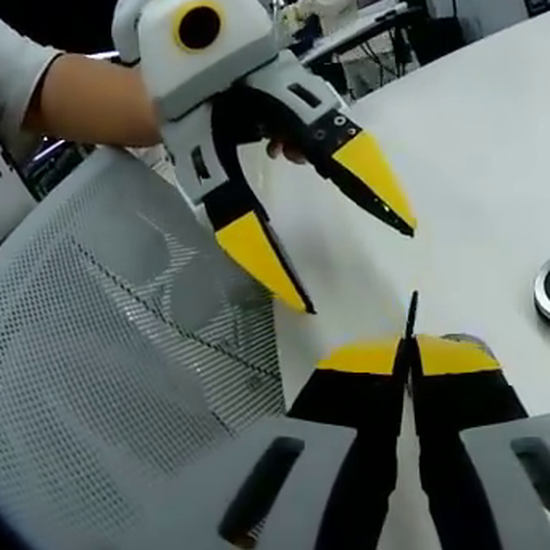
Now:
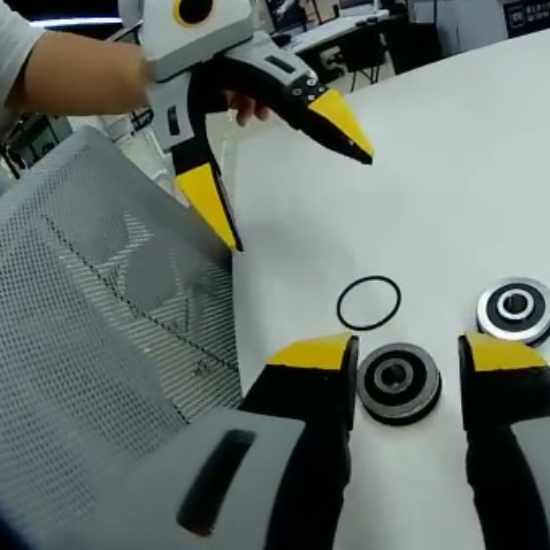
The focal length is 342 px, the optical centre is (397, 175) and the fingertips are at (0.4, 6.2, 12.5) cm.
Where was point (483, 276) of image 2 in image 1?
[534, 256]
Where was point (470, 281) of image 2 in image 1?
[523, 261]
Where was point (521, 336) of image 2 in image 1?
out of view
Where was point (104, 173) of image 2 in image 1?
[134, 191]
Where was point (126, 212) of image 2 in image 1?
[165, 231]
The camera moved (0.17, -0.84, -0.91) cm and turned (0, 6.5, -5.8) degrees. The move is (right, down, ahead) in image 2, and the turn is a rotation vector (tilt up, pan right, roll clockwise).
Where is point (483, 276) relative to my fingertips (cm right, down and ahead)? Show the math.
In image 1: (534, 256)
Lens distortion: too large to triangulate
Depth ≈ 20.8 cm
Right of the camera ≈ 5.5 cm
Down from the camera ≈ 6.5 cm
From the fingertips = (right, down, depth) - fingertips = (5.5, 6.5, 20.8) - (0.4, 6.2, 12.5) = (5.1, 0.3, 8.3) cm
If I closed now, would that point be between the fingertips? no
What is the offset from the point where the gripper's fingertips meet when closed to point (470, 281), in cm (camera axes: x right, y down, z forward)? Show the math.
In image 1: (523, 261)
Lens distortion: too large to triangulate
Depth ≈ 20.8 cm
Right of the camera ≈ 4.7 cm
Down from the camera ≈ 6.8 cm
From the fingertips = (right, down, depth) - fingertips = (4.7, 6.8, 20.8) - (0.4, 6.2, 12.5) = (4.3, 0.6, 8.3) cm
If I closed now, would that point be between the fingertips? no
